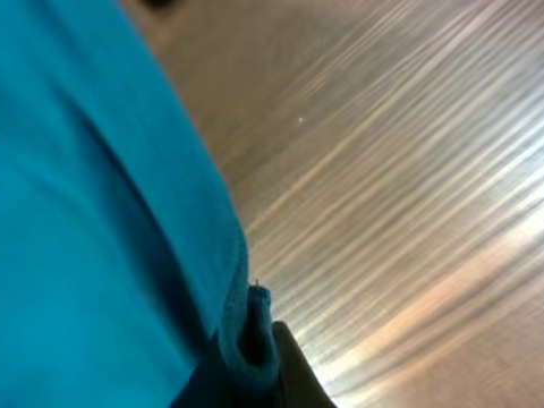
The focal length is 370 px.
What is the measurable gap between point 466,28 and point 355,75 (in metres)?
0.064

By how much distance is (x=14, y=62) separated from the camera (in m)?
0.220

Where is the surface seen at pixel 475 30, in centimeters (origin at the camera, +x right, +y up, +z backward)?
(11.2, 9.6, -20.5)

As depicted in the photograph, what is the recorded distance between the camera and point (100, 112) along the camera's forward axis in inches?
8.90

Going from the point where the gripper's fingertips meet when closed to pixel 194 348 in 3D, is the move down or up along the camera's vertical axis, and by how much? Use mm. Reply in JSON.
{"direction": "down", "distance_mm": 65}

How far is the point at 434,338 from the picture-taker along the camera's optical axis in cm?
23.8

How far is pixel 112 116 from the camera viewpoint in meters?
0.227

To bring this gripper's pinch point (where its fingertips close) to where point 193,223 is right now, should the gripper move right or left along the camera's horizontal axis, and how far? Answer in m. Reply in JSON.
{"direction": "left", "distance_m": 0.048}

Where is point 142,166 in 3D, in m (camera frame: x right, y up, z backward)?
(-0.083, 0.024, -0.231)

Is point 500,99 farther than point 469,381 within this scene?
No

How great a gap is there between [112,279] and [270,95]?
16.1cm

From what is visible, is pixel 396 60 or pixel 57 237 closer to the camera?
pixel 396 60

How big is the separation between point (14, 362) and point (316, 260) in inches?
9.50

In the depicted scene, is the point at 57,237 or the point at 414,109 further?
the point at 57,237

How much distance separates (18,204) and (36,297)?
0.069 metres

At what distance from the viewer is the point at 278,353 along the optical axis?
72 mm

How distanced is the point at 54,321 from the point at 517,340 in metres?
0.311

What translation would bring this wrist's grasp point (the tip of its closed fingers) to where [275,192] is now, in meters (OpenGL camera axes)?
(0.006, 0.042, -0.137)

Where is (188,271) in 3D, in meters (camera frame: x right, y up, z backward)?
(-0.055, -0.045, -0.242)

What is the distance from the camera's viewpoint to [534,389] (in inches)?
9.37

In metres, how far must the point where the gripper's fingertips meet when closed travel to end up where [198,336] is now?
0.171

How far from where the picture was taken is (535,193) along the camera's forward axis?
21.7cm

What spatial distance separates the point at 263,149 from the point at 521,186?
15.2cm

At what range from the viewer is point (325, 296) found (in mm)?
241

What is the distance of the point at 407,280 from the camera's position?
0.766 ft
